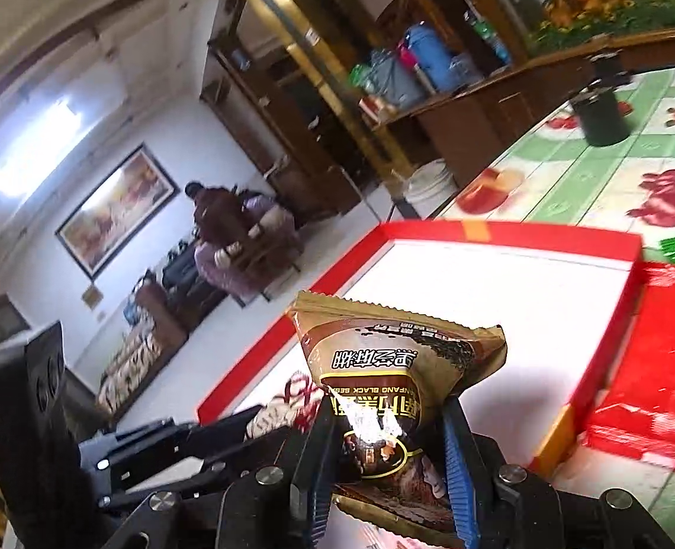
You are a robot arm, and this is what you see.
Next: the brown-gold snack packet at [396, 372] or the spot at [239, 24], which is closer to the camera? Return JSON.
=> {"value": "brown-gold snack packet at [396, 372]"}
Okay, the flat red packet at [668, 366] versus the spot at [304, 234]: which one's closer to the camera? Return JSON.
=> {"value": "flat red packet at [668, 366]"}
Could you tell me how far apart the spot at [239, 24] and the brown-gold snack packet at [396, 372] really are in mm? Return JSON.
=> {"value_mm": 4054}
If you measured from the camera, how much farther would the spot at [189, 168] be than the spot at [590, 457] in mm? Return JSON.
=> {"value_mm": 4545}
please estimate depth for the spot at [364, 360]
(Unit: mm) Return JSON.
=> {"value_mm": 113}
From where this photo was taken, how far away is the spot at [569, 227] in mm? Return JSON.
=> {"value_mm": 195}
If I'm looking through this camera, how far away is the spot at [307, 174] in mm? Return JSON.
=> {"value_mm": 3846}
